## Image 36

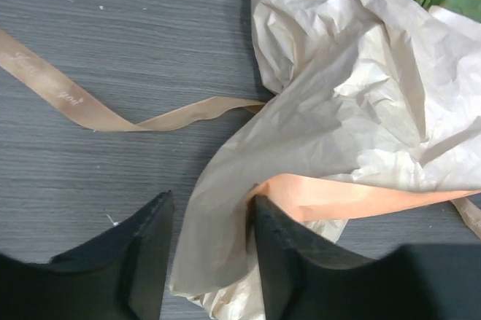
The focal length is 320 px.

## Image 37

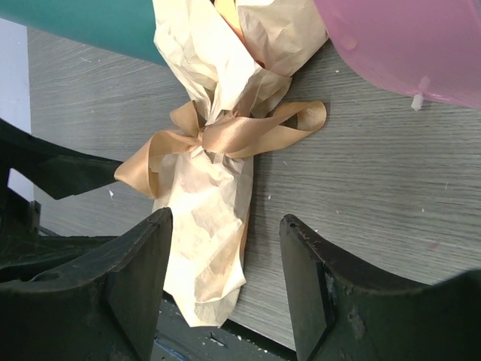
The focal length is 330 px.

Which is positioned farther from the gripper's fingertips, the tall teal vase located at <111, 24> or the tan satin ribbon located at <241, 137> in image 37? the tall teal vase
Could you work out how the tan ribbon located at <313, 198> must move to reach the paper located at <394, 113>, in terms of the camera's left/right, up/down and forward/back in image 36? 0.054 m right; 0.045 m up; 0.027 m forward
